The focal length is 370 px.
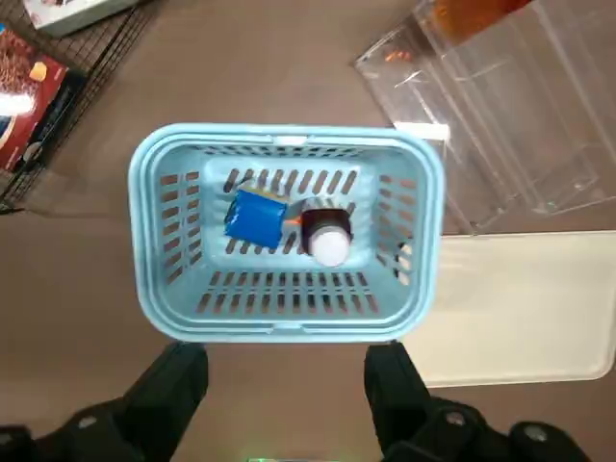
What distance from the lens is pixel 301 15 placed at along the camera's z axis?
1.670 ft

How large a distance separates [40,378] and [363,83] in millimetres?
696

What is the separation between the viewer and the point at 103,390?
0.620 m

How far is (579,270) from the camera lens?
60.8cm

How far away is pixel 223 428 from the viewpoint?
646mm

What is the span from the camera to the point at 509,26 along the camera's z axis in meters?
0.523

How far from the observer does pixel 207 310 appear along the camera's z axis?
0.445 metres

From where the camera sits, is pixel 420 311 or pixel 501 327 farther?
pixel 501 327

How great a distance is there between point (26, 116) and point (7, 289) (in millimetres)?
282

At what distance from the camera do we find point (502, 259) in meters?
0.597

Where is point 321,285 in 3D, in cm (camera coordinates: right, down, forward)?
(1.6, 7.2, 53.5)

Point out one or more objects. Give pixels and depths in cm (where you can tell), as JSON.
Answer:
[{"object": "Oreo cookies", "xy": [257, 217]}, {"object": "Oriental Leaf", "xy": [328, 239], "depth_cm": 36.9}, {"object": "shopping basket", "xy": [153, 279], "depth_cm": 39.8}]

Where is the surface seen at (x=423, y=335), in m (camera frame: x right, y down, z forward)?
(0.189, 0.168, 0.622)

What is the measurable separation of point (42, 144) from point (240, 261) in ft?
1.019

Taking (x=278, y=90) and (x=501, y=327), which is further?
(x=501, y=327)

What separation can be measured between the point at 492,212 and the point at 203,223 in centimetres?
44.4

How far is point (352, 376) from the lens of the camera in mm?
636

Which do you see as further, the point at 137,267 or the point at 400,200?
the point at 400,200
